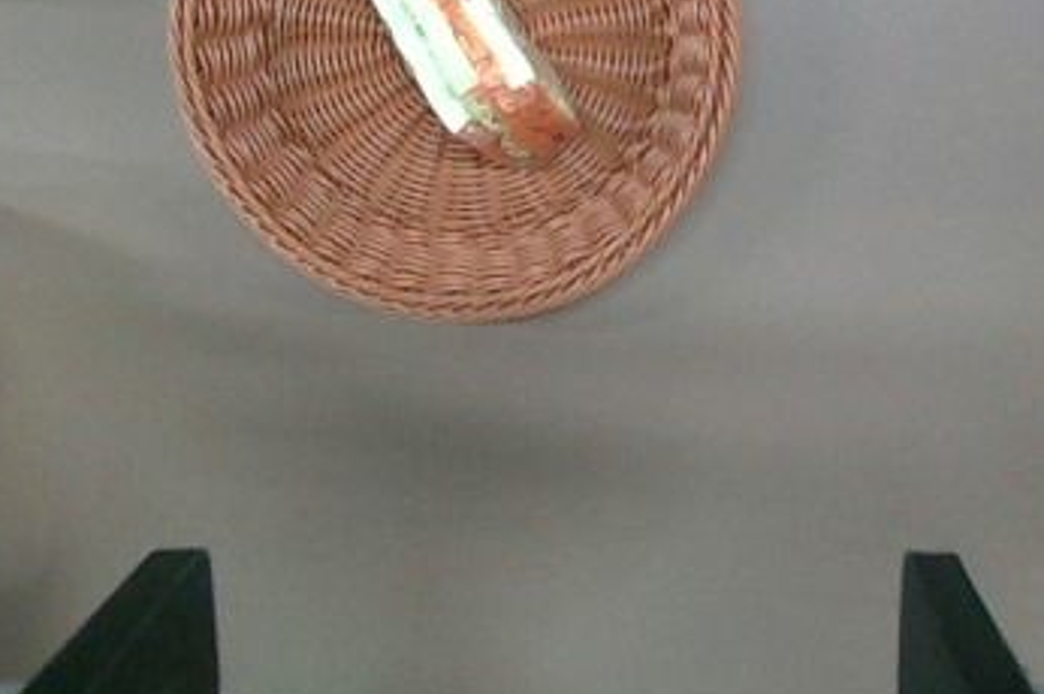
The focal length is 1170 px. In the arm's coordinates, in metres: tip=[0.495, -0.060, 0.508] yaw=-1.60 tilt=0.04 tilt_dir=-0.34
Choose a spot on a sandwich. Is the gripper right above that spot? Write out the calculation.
Sandwich: pixel (460, 28)
Where the gripper would land: (616, 181)
Gap right in the picture ~ -0.070 m
Gap up in the picture ~ 0.083 m
Picture right, in the arm's axes = (cos(yaw), sin(yaw)) = (cos(-1.60), sin(-1.60)) = (-0.029, -1.000)
Picture up, in the arm's axes = (-sin(yaw), cos(yaw)) = (1.000, -0.029)
Move = gap right * picture right + gap up * picture up = -0.070 * (-0.029, -1.000) + 0.083 * (1.000, -0.029) = (0.085, 0.068) m
Goal = tip + move = (0.495, -0.060) + (0.085, 0.068) = (0.580, 0.008) m
Length of the move = sqrt(0.085**2 + 0.068**2) = 0.109 m
Lined up (within 0.02 m)? 0.109 >= 0.02, so no
